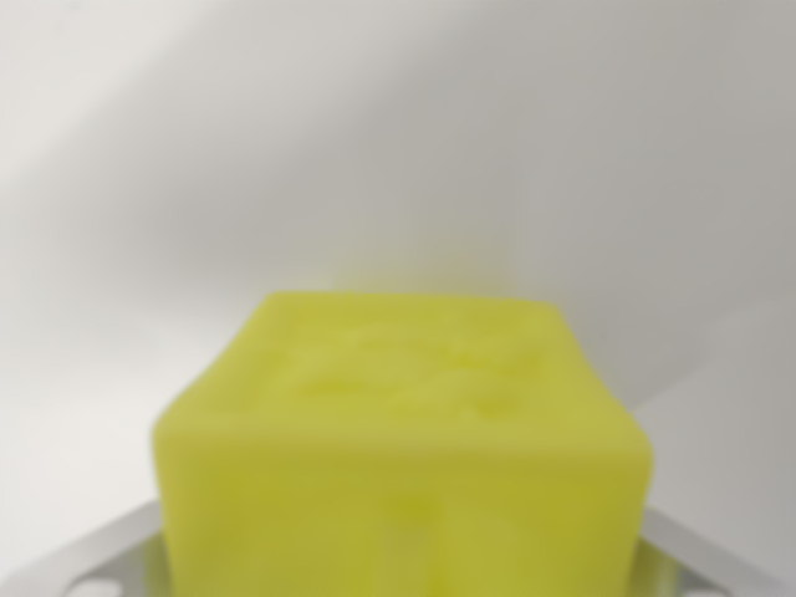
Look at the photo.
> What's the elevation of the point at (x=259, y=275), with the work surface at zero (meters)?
0.000 m.
